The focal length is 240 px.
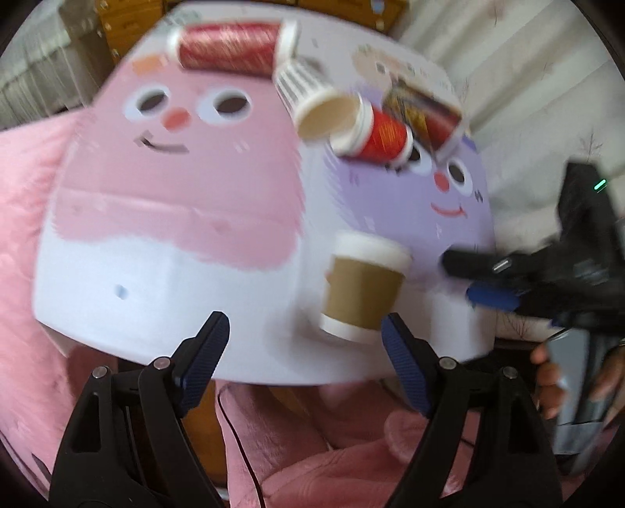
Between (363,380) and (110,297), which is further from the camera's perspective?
(363,380)

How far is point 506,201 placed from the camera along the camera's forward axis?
383 mm

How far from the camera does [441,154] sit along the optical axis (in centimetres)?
32.4

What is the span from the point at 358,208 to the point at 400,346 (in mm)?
224

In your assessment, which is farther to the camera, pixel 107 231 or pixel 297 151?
pixel 297 151

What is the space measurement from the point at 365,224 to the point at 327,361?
17.3cm

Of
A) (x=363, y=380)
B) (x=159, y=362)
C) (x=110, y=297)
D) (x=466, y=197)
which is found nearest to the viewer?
(x=159, y=362)

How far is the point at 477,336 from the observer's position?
32.6cm

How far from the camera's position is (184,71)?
0.27m

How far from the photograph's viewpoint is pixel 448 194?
0.36 metres

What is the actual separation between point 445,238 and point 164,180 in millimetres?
403

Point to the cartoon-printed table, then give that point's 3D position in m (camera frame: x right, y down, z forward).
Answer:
(176, 254), at (-0.140, 0.005, 0.229)

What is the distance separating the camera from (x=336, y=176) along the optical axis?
0.976 ft

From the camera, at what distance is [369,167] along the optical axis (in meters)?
0.32

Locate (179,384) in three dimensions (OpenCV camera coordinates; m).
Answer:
(-0.046, 0.048, 0.067)

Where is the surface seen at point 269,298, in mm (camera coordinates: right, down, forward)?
(-41, 51, 248)

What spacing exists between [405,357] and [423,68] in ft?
2.31

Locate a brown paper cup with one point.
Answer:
[364,287]

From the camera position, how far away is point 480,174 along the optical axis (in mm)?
408
